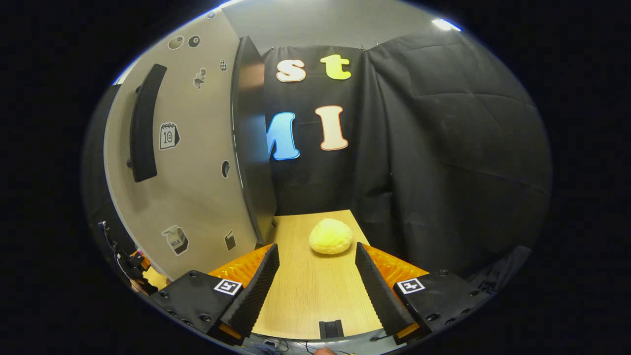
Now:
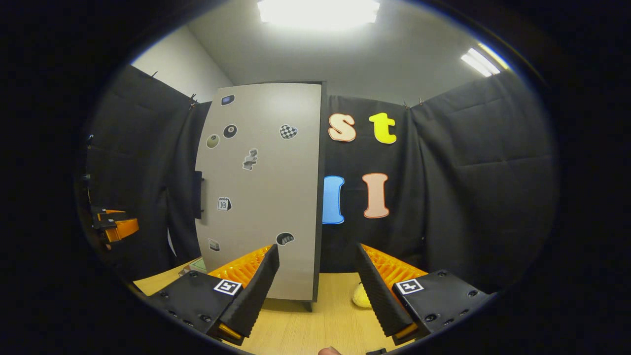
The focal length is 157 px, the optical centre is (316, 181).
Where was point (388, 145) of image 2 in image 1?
[342, 80]
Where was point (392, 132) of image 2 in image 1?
[346, 70]
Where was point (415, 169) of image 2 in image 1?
[373, 102]
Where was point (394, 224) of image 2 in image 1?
[356, 156]
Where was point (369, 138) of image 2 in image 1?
[321, 76]
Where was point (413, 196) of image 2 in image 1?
[373, 128]
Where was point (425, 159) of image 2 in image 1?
[383, 91]
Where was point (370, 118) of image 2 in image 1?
[322, 60]
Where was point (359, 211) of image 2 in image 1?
[315, 144]
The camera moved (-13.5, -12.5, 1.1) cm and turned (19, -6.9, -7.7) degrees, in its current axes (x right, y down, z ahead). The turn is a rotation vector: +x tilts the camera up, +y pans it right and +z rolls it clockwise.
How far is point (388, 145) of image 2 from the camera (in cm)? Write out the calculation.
Match in image 1: (342, 80)
Lens distortion: too large to triangulate
Depth: about 95.4 cm
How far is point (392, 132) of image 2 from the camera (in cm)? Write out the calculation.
Match in image 1: (346, 70)
Lens distortion: too large to triangulate
Depth: about 97.8 cm
